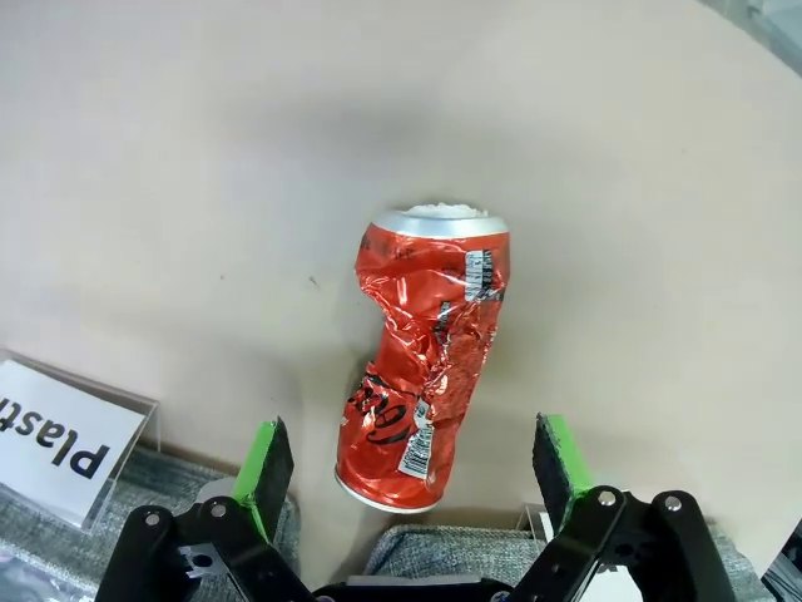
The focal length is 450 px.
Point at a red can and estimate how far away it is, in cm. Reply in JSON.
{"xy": [426, 364], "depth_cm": 17.2}
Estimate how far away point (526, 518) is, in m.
0.24
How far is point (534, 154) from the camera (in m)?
0.19
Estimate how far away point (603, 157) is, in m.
0.19
